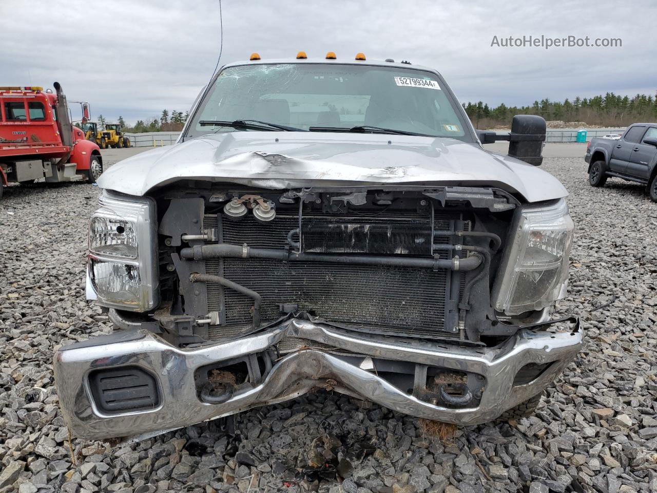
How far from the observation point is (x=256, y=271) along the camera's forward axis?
225 cm

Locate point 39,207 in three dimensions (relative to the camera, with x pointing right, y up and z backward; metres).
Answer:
(-5.91, 0.80, -9.79)

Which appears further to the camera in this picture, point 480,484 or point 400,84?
point 400,84

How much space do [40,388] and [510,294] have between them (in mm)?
2743

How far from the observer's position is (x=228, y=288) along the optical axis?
7.38 feet

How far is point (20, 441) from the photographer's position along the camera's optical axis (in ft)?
7.97

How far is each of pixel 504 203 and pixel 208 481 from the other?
183 centimetres

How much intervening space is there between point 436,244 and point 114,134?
113ft

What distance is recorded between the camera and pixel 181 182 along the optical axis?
6.95ft

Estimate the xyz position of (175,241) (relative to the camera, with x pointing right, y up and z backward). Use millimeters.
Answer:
(-681, 24, -2127)

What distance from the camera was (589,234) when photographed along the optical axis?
7.23 meters

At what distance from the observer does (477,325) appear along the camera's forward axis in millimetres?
2225

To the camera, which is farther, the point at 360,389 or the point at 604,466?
the point at 604,466

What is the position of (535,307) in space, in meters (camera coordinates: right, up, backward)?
(0.93, -0.27, -2.14)

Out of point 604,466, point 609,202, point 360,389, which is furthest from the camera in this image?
point 609,202

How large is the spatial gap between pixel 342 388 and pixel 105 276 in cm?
114

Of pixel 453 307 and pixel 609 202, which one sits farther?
pixel 609 202

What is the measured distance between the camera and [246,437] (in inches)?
99.3

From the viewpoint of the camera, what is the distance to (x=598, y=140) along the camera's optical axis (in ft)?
41.5

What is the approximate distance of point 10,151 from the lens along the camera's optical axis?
408 inches

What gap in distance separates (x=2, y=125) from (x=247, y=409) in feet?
36.8

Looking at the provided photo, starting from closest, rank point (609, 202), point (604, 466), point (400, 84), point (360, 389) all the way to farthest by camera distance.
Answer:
point (360, 389) < point (604, 466) < point (400, 84) < point (609, 202)

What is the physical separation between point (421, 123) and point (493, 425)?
1.96 metres
